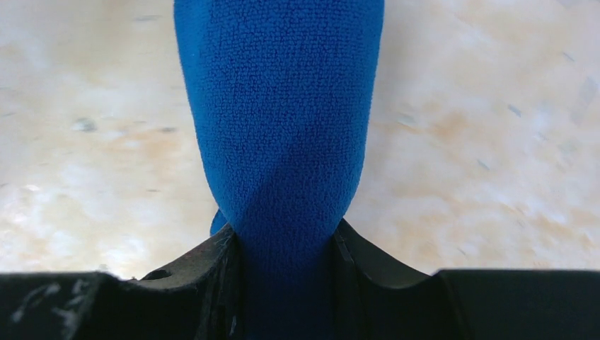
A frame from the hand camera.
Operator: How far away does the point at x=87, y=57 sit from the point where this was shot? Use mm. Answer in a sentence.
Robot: The point at x=87, y=57 is at a depth of 147 mm.
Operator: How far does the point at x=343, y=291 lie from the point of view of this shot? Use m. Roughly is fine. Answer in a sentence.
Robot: Along the camera's viewing axis, the point at x=343, y=291 is 0.08 m out.
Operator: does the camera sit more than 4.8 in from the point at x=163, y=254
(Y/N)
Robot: Y
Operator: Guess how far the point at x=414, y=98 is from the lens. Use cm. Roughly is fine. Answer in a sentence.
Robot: Measured from the camera, the point at x=414, y=98 is 16 cm away.
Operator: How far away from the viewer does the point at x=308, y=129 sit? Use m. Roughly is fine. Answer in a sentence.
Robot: Looking through the camera, the point at x=308, y=129 is about 0.09 m away.
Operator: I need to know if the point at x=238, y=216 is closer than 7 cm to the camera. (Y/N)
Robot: N
